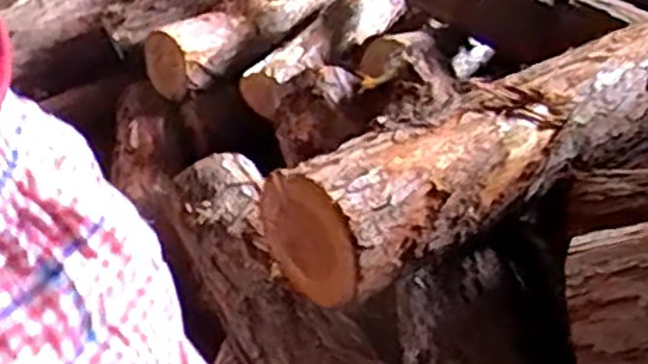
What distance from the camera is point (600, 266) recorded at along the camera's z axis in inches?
20.78

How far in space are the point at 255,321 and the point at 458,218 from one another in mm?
219

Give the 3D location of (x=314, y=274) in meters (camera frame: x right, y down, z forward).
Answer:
(-0.008, 0.070, 0.607)

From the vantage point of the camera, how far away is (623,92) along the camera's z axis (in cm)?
77.1

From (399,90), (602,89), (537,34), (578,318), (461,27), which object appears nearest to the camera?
(578,318)

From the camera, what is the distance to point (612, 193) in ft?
2.13

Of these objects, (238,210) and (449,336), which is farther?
(238,210)

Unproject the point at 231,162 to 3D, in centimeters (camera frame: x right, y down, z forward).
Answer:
(-10.1, -2.1, 86.1)

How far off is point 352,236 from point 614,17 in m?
0.59

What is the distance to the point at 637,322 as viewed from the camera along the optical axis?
49.6 cm

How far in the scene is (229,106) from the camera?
1.19m

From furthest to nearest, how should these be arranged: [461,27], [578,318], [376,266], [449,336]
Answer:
[461,27] → [449,336] → [376,266] → [578,318]

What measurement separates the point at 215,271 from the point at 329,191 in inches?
9.72

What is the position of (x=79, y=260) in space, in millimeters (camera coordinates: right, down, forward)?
(-88, 28, 283)

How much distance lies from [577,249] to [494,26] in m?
0.63

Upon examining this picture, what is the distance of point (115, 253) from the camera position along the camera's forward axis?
0.29 metres

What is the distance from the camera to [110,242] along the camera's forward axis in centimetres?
28.9

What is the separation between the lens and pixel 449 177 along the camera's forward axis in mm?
622

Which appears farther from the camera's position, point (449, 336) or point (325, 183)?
point (449, 336)

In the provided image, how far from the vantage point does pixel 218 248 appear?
785 millimetres

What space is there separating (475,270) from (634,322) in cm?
21.4

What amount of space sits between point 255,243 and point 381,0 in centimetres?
62.1

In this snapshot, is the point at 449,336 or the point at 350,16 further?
the point at 350,16
